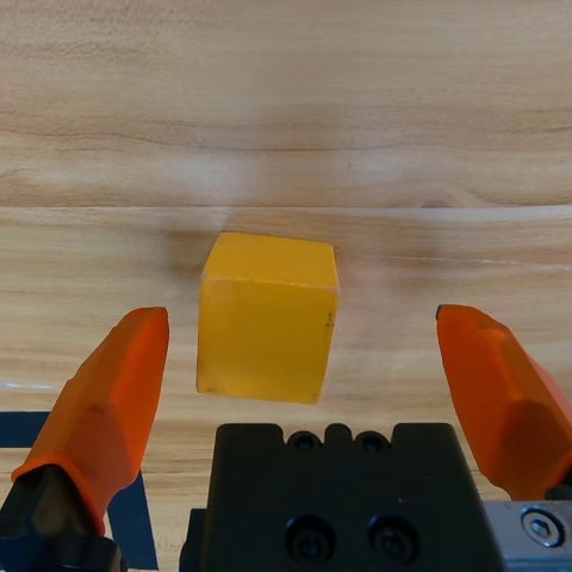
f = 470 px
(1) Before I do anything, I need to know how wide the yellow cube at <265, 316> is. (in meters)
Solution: 0.038 meters
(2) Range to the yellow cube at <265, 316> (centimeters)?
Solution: 13.1 centimeters
